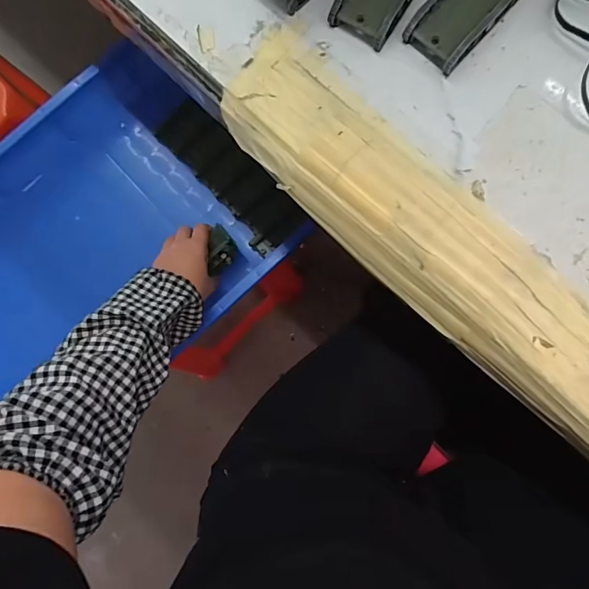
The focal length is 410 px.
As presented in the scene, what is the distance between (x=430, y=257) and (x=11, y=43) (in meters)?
1.60

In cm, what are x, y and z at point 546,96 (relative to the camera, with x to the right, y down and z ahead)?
(17.5, -13.7, 28.0)

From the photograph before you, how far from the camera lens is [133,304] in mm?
404

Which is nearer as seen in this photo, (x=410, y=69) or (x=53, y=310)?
(x=410, y=69)

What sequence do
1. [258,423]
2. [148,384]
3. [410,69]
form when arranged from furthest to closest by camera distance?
[258,423] > [148,384] > [410,69]

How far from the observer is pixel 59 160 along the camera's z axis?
599 mm

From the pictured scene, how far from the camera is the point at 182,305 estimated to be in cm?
42.5

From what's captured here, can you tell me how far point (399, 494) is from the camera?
38.0 cm

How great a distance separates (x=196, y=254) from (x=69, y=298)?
11.32 inches

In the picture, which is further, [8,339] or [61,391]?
[8,339]

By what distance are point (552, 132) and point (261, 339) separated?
0.85 metres

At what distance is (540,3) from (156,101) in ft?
1.67

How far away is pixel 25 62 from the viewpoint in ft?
4.46

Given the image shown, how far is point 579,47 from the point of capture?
0.28 meters

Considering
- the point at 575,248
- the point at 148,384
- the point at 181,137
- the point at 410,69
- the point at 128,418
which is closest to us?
the point at 575,248

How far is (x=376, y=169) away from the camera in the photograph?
274mm

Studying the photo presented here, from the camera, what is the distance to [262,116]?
11.48 inches

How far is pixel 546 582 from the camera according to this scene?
0.39 metres

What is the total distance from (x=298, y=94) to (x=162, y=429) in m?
0.96

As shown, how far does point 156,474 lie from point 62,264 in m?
0.64

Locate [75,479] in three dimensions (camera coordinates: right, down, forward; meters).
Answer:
(-0.153, 0.130, 0.286)

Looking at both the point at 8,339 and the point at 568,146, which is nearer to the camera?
the point at 568,146

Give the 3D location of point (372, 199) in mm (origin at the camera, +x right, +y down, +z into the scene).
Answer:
(53, -64, 273)
